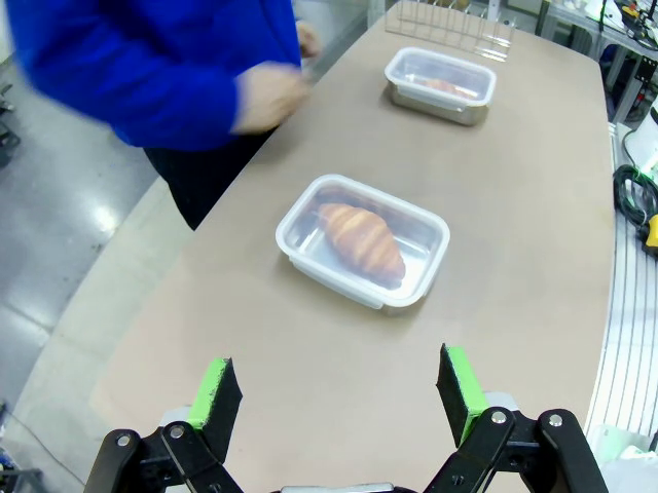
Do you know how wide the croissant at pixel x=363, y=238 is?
7.7 cm.
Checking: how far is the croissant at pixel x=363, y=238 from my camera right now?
45.8 cm.
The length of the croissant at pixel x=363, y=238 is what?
12.9 cm.
